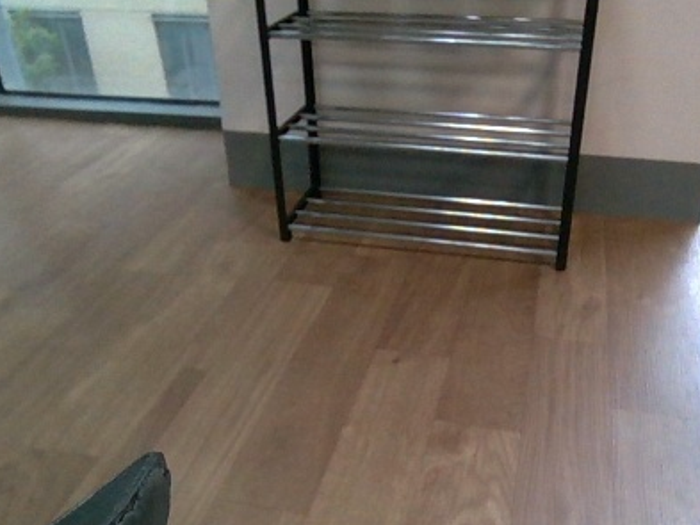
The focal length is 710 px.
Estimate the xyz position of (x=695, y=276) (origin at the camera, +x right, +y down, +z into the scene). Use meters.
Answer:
(0.555, 0.022, 1.099)

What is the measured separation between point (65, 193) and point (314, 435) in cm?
91.6

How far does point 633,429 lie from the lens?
80.5 centimetres

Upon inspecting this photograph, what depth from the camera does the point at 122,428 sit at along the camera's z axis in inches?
34.13

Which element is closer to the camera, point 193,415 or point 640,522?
point 640,522

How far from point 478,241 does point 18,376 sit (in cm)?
73.7

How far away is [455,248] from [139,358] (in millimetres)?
541

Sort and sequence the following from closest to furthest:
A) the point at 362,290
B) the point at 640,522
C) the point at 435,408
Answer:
the point at 640,522
the point at 435,408
the point at 362,290

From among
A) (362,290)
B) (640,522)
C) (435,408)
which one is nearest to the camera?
(640,522)

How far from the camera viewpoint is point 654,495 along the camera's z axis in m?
0.713

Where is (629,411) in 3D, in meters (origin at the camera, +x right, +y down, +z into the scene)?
(0.342, 0.182, 0.831)

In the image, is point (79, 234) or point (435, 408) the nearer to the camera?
point (435, 408)

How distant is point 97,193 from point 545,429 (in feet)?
3.437

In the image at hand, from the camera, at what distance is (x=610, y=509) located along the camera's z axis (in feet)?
2.307

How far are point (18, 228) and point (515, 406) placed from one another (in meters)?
0.987

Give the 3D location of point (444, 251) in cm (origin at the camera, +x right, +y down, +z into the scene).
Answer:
(16.3, -1.7, 121.6)

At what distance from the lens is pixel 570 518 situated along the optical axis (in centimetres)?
69.6

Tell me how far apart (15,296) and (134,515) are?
3.864 ft

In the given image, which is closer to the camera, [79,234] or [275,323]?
[275,323]

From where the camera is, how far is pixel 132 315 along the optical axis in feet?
3.549

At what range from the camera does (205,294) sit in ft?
3.700

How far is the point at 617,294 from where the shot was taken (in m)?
1.070

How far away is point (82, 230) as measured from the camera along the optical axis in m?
1.339
